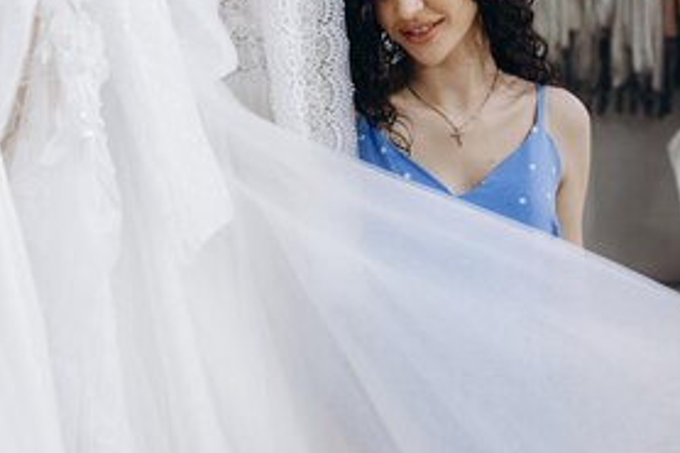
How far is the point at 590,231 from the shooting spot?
6.33m

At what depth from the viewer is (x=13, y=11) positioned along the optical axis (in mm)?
906

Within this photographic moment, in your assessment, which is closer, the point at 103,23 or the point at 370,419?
the point at 103,23

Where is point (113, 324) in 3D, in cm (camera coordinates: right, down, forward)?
(-21, 9, 124)

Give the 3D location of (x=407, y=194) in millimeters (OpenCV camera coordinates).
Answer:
(81, -39, 1644)

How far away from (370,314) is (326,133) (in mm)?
266

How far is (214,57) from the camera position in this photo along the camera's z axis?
147 cm

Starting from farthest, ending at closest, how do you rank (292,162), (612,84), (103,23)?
(612,84), (292,162), (103,23)

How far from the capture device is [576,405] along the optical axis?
1689 mm

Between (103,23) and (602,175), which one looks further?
(602,175)

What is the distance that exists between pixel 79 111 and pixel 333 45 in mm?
584

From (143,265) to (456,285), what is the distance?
0.46m

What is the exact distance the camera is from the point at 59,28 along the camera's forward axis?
120 centimetres

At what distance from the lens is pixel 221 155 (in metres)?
1.49

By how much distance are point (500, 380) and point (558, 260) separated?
18 centimetres

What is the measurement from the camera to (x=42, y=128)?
121 cm

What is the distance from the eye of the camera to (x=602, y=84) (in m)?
5.72

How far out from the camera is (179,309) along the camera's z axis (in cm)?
133

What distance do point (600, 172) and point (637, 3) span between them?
100 cm

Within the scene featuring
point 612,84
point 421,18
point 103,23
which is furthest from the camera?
point 612,84

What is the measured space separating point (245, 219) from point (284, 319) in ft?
0.41

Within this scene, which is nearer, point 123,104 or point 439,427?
point 123,104

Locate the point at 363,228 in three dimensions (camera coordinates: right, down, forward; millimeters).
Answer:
(27, 3, 1613)
